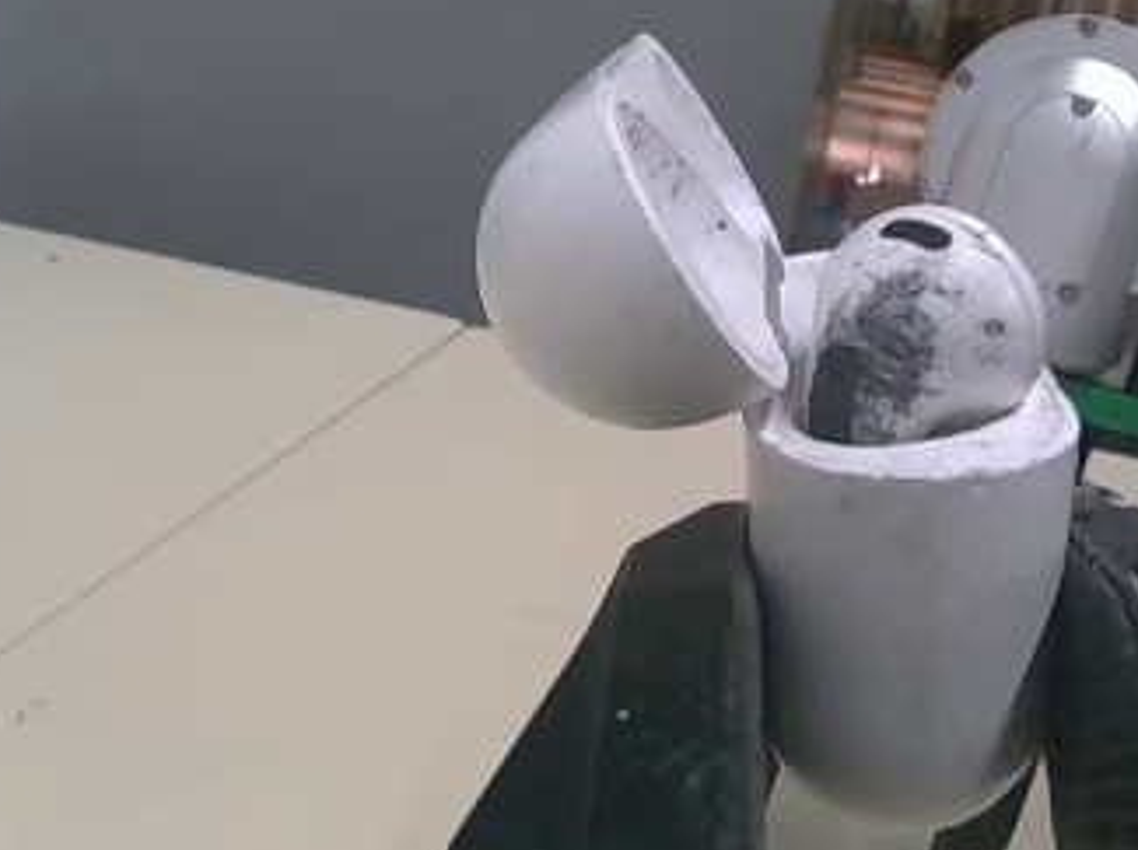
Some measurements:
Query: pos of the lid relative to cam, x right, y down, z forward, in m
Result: (-0.008, -0.009, 0.075)
